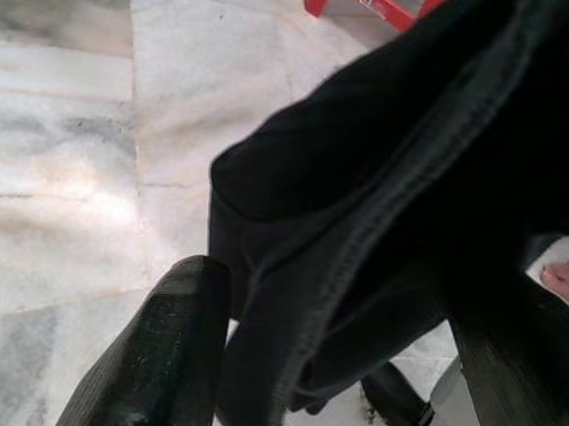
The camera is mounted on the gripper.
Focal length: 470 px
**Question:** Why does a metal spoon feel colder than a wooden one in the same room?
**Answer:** Metal conducts heat away from your hand faster than wood does.

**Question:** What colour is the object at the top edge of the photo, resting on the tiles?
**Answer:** It is red.

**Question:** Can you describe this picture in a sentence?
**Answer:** A piece of dark fabric with a visible seam hangs close to the camera between two dark gripper fingers, above a pale marbled tile floor.

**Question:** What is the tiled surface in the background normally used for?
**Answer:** Walking on.

**Question:** Could you estimate how far the black cloth at pixel x=373, y=232 is from the camera? (Unit: millimetres) Answer in a sentence.
**Answer:** From the lens, the black cloth at pixel x=373, y=232 is about 75 mm away.

**Question:** Between the point at x=50, y=216 and the black cloth at pixel x=373, y=232, how far is it? (Unit: millimetres) Answer in a sentence.
**Answer:** The point at x=50, y=216 lies at a distance from the black cloth at pixel x=373, y=232 of about 797 mm.

**Question:** Please tell me the depth of the point at x=567, y=335 as seen from the camera. (Unit: millimetres) Answer in a sentence.
**Answer:** Along the camera's viewing axis, the point at x=567, y=335 is 66 mm out.

